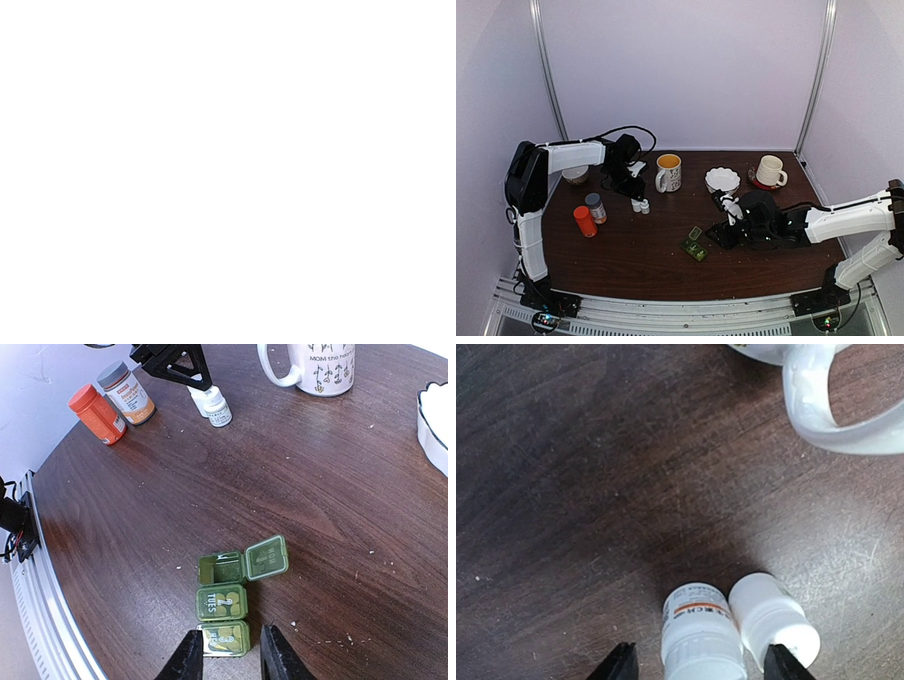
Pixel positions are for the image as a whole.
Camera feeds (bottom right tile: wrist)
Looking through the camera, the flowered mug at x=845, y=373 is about 0.124 meters away.
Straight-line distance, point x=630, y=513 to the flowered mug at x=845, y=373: 0.134 meters.
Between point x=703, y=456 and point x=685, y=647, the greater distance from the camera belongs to point x=703, y=456.
